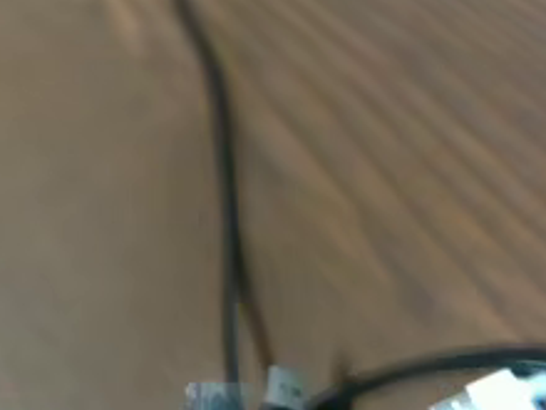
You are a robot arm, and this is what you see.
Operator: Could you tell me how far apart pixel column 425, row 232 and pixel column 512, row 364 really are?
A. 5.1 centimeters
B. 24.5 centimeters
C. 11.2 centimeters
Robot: A
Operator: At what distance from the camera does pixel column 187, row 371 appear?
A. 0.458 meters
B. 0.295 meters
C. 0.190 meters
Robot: B
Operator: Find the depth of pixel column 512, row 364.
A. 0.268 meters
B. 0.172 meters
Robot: A
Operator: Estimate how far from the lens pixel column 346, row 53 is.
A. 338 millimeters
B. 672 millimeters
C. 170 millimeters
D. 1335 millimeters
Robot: A
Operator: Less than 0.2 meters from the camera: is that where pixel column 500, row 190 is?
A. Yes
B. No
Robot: B
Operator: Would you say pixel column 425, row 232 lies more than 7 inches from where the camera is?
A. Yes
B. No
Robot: A
